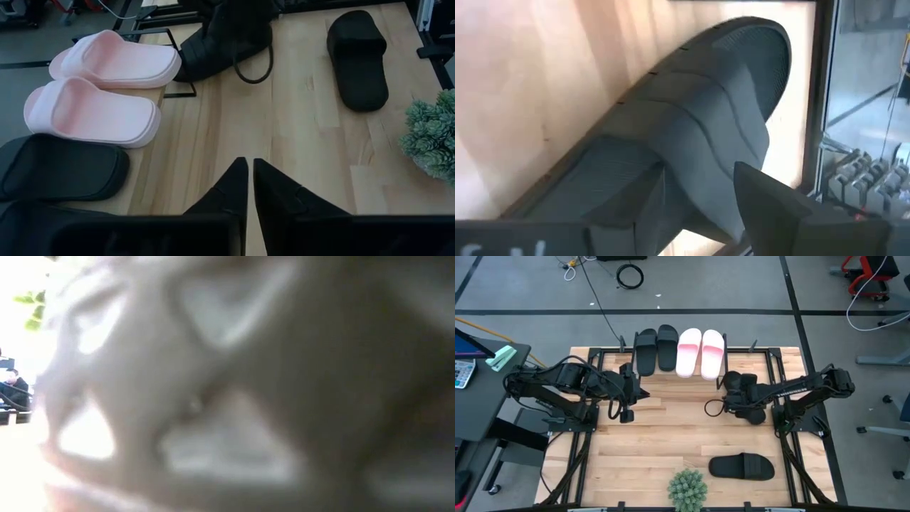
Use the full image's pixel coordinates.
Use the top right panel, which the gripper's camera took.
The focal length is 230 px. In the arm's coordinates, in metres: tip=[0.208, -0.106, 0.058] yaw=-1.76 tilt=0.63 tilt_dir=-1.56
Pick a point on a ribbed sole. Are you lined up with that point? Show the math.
Ribbed sole: at (760, 61)
Where the gripper would land if lowered straight down: (687, 160)
Gap right in the picture: about 0.106 m
Gap up in the picture: about 0.053 m
Picture right, in the arm's axes = (cos(yaw), sin(yaw)) = (cos(-1.76), sin(-1.76)) = (-0.188, -0.982)
Picture up, in the arm's axes = (-sin(yaw), cos(yaw)) = (0.982, -0.188)
Move = gap right * picture right + gap up * picture up = 0.106 * (-0.188, -0.982) + 0.053 * (0.982, -0.188) = (0.032, -0.114) m
Goal = tip + move = (0.208, -0.106) + (0.032, -0.114) = (0.240, -0.220) m
Distance to move = sqrt(0.032^2 + (-0.114)^2) = 0.118 m
Lined up (within 0.02 m)? 0.118 >= 0.02, so no
